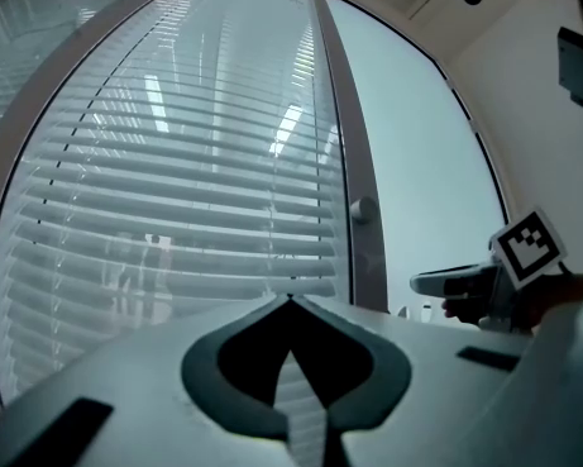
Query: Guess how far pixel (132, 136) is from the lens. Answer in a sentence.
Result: From the look of it, pixel (132, 136) is 15.4 cm from the camera.
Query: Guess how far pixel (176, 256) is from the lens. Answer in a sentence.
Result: From the look of it, pixel (176, 256) is 16.0 cm from the camera.
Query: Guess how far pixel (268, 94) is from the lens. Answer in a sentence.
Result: From the look of it, pixel (268, 94) is 22.6 cm from the camera.
